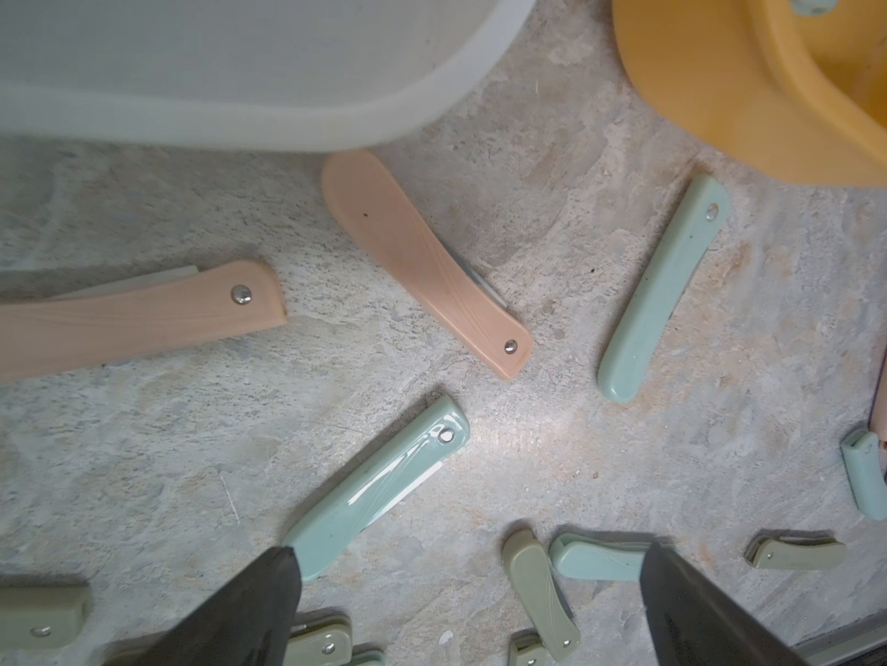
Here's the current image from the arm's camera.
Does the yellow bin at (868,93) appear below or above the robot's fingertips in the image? In the image, the yellow bin at (868,93) is above the robot's fingertips.
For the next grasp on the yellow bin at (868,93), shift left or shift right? Right, as far as I can tell.
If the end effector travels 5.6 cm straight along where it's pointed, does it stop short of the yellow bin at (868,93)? yes
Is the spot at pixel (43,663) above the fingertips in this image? No.
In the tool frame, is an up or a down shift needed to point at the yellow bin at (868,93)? It's up.
